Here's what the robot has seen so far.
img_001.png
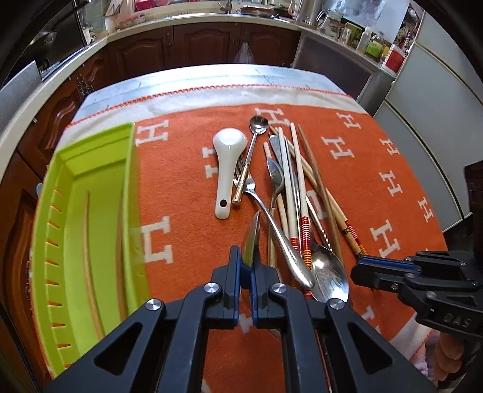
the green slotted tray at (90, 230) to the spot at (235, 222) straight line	0.15 metres.
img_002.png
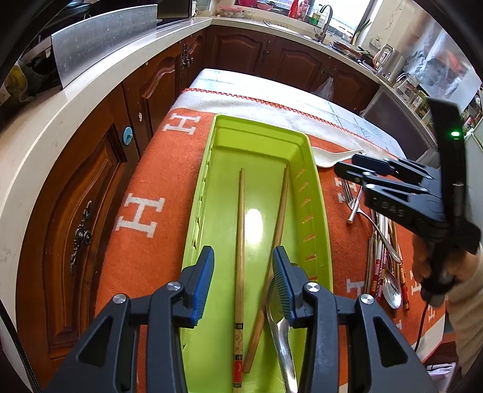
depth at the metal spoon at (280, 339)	0.13 metres.
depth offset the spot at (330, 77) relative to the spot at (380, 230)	0.62 metres.
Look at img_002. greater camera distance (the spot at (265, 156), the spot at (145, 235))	The spot at (265, 156).
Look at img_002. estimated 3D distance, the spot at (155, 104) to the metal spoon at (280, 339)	0.54 metres.
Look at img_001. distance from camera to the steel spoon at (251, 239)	0.11 metres.
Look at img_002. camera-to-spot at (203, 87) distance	0.32 metres.
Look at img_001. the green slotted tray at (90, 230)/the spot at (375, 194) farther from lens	The spot at (375, 194).
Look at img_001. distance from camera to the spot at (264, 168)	0.20 metres.
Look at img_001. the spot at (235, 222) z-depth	0.17 metres.
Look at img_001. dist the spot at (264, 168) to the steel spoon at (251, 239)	0.11 metres.
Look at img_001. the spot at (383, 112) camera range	0.52 metres.
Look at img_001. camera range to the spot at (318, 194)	0.20 metres.
